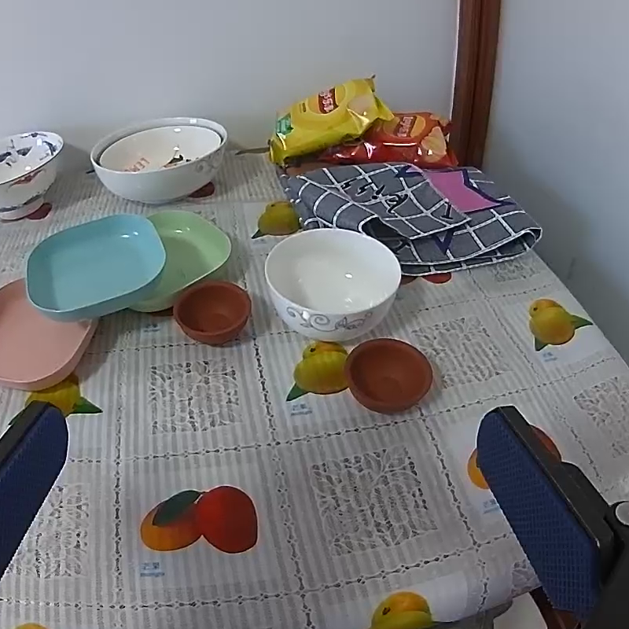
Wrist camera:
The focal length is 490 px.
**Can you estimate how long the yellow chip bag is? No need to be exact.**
approx. 7 inches

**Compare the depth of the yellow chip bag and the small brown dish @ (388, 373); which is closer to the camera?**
the small brown dish

